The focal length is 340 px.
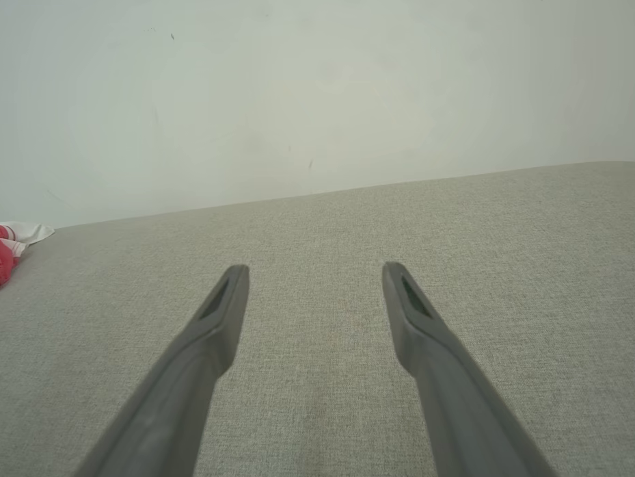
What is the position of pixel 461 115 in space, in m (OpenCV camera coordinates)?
(0.242, -0.206, 0.566)

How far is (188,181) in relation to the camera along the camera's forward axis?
2.279 feet

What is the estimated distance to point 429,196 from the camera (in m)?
0.40

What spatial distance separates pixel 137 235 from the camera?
454 mm

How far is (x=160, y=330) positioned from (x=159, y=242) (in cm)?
17.1

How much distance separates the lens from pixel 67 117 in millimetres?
673

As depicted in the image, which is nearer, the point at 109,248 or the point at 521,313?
the point at 521,313

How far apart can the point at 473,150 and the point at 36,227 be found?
74.9 centimetres

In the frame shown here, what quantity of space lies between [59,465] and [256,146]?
54.9cm

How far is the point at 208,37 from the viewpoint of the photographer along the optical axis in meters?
0.57

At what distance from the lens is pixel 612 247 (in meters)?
0.26

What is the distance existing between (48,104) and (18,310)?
516 mm

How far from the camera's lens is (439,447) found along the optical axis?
6.4 centimetres

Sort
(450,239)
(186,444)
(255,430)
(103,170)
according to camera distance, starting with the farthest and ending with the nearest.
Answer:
(103,170) → (450,239) → (255,430) → (186,444)

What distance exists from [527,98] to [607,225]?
13.45 inches

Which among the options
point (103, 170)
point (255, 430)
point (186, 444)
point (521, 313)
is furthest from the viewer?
point (103, 170)

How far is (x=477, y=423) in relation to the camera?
0.06m

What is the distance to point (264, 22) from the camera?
55.1 centimetres

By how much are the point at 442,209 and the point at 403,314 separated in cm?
30.0

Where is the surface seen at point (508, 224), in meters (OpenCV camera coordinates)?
(0.179, -0.013, 0.308)

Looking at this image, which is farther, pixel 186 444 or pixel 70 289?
pixel 70 289

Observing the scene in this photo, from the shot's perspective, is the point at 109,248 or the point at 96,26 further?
the point at 96,26

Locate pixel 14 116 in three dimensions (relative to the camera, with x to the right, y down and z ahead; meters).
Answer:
(-0.612, -0.246, 0.689)
